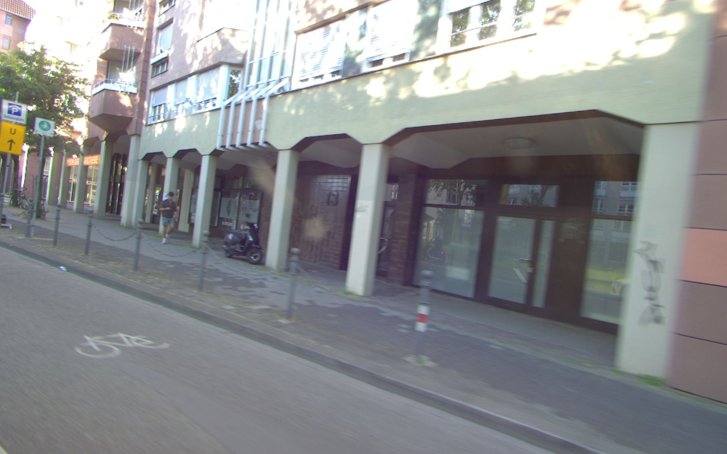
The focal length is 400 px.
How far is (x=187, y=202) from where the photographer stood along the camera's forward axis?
20.3m

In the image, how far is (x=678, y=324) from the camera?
4.77 meters

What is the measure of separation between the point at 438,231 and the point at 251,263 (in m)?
5.31

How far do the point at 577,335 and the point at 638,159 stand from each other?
339 centimetres

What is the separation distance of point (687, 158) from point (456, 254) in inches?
218

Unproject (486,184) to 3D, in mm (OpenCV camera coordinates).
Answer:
(3270, -1081, 10617)

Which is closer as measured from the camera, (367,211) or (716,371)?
(716,371)

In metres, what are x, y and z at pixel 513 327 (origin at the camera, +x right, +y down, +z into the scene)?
(2.68, 1.73, 7.08)

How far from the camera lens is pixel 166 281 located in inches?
297

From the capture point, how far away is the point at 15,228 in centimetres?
1279

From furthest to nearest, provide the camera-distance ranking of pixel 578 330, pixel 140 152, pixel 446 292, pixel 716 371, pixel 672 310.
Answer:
pixel 140 152 → pixel 446 292 → pixel 578 330 → pixel 672 310 → pixel 716 371

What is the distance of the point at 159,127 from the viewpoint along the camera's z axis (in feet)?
55.4

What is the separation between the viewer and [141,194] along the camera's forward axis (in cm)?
1822

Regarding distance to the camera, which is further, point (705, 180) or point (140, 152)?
point (140, 152)

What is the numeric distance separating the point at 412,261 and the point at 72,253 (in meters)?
8.17

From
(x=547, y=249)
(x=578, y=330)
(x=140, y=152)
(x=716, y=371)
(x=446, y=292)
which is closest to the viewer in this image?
(x=716, y=371)

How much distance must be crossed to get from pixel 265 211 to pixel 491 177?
9.07 meters

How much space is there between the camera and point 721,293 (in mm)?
4495

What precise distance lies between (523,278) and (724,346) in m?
4.24

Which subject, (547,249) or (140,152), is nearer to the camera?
(547,249)

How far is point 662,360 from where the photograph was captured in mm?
4885

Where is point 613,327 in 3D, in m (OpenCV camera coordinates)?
(4.76, 1.84, 7.56)

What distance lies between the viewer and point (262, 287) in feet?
26.3
